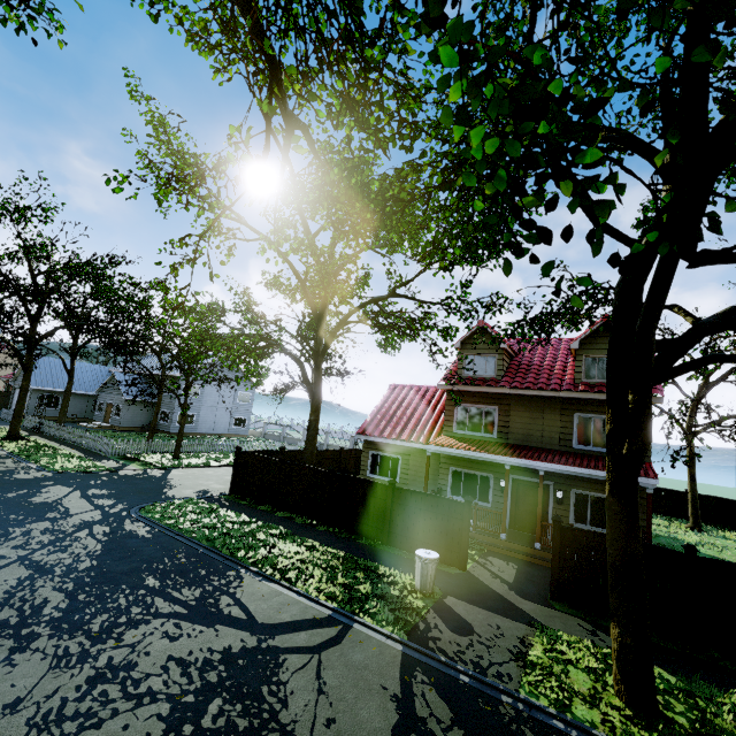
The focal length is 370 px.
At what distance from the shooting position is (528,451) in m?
14.8

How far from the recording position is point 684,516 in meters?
24.5

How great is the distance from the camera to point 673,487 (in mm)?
53250

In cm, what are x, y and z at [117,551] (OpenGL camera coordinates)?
(-698, -512, -1027)

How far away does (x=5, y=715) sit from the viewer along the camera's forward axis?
4930 millimetres

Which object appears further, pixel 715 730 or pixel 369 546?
pixel 369 546

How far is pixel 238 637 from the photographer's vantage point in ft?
23.5

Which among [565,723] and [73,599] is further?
[73,599]

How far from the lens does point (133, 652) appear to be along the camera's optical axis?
6.39m

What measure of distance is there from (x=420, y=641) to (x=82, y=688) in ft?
19.4

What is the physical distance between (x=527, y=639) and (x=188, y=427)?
38283mm

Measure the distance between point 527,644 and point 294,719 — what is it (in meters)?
5.26

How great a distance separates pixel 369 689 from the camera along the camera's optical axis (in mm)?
6215

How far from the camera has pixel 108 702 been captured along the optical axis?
5336 mm

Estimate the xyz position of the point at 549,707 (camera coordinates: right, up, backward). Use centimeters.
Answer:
(308, -577, -625)

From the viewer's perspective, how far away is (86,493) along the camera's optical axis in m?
15.3

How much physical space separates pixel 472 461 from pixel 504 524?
332 centimetres

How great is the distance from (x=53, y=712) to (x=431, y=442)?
44.0 feet

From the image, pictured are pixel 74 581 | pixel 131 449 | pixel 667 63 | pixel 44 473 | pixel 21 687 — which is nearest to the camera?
pixel 667 63

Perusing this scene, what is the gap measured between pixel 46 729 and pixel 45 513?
33.5 ft

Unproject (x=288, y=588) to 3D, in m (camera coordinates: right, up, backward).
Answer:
(-2.04, -5.62, -9.38)

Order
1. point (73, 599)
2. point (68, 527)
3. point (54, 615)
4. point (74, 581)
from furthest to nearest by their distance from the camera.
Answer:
point (68, 527)
point (74, 581)
point (73, 599)
point (54, 615)

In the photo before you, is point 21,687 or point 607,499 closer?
point 21,687
